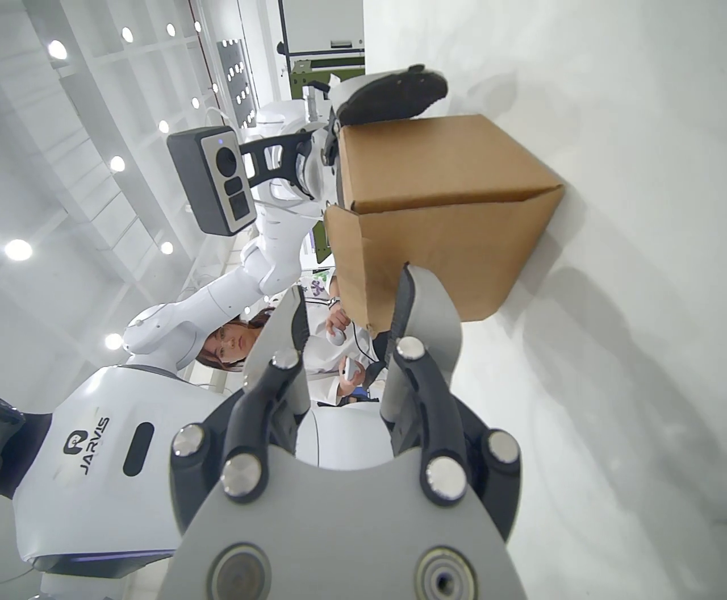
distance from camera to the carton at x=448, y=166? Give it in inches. Its depth is about 4.3 inches.
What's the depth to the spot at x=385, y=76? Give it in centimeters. 11.6 centimeters, roughly.
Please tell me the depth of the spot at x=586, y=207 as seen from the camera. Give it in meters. Around 0.093 meters.
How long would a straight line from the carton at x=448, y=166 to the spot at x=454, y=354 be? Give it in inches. I'd say 2.9 inches.
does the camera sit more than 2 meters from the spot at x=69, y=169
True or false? true
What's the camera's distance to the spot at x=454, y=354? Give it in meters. Roughly 0.088 meters from the viewpoint.
